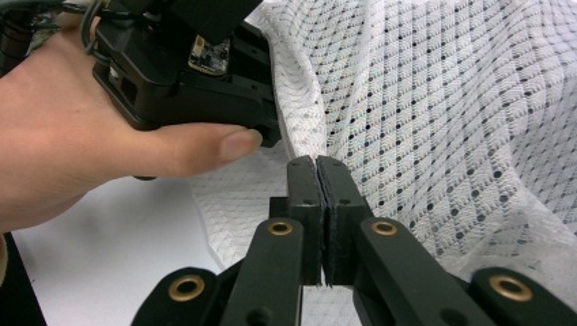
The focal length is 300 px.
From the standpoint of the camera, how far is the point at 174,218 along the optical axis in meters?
0.196

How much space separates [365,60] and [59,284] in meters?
0.231

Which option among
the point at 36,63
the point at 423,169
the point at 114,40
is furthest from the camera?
the point at 423,169

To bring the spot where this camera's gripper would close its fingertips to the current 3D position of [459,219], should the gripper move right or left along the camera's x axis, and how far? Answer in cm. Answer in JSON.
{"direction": "right", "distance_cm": 7.7}

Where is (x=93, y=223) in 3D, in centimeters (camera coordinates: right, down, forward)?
(-13.2, 4.1, 19.9)

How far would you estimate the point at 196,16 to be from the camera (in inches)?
4.03

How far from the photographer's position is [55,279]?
0.179 metres

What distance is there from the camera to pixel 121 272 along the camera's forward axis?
17.7cm

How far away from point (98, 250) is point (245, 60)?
15.1cm

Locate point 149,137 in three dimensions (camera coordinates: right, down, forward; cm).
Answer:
(-5.4, -1.0, 11.5)

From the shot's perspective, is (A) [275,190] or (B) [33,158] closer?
(B) [33,158]

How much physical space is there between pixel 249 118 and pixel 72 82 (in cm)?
7.4

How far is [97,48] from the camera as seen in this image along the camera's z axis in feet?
0.353

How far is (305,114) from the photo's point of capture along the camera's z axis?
5.55 inches

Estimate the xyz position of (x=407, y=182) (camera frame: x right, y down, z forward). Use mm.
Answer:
(71, 12, 176)

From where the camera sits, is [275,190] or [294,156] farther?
[275,190]

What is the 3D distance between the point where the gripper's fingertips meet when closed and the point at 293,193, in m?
0.028

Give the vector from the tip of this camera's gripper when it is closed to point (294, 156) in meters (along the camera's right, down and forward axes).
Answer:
(-0.006, -0.009, 0.014)

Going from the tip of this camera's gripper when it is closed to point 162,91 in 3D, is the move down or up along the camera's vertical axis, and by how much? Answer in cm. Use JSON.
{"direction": "up", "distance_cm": 3.2}

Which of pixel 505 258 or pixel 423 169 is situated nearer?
pixel 505 258

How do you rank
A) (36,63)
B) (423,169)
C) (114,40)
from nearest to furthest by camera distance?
(114,40)
(36,63)
(423,169)

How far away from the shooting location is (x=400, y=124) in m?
0.185

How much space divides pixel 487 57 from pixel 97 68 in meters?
0.195

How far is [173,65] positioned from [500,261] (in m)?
0.164

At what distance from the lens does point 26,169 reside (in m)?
0.120

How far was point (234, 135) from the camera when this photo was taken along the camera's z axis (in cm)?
12.6

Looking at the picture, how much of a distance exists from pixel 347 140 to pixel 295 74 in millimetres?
53
